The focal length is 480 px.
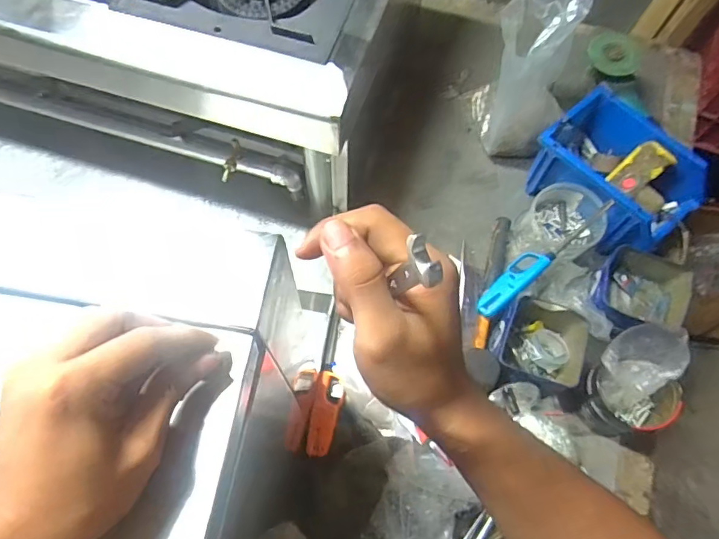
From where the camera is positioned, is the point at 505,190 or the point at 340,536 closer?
the point at 340,536

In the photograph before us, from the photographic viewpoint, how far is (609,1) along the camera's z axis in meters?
1.813

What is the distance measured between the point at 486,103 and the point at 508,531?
0.840 metres

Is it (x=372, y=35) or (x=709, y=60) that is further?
(x=709, y=60)

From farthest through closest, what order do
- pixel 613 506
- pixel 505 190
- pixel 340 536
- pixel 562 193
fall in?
pixel 505 190, pixel 562 193, pixel 340 536, pixel 613 506

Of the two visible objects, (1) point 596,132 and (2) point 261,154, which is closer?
(2) point 261,154

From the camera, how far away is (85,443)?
197 mm

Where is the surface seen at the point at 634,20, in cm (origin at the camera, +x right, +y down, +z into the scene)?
(91.3, -81.3, 173.6)

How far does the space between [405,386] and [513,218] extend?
2.343ft

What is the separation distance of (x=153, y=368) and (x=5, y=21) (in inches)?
26.55

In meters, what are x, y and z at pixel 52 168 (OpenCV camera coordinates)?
(-0.582, -0.185, 0.915)

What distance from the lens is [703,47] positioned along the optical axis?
162.5cm

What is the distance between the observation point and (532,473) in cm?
26.6

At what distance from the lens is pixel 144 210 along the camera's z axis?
2.745ft

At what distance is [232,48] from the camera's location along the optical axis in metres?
0.649

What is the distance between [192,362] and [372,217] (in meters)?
0.121

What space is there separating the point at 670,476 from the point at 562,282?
93.9 centimetres

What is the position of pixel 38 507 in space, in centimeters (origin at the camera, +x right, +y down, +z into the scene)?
(-13.7, 10.2, 19.0)

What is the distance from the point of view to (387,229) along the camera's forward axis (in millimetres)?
240

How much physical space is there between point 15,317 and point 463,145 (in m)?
0.842

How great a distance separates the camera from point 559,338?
0.761 meters

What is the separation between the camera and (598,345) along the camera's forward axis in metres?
0.676

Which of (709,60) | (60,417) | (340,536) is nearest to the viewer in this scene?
(60,417)
